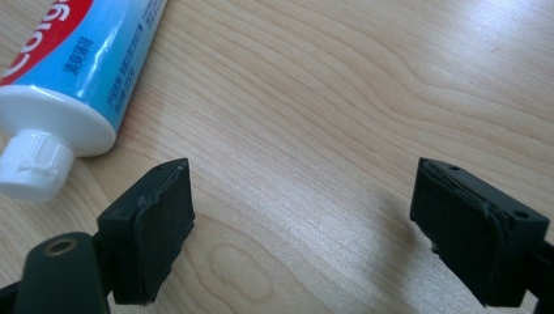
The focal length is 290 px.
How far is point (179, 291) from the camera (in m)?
0.096
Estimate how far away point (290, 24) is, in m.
0.158
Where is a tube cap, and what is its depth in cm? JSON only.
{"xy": [37, 158], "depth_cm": 8.6}
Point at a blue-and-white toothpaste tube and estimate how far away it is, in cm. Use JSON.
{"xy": [68, 81], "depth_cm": 9.2}
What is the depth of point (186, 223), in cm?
9.2
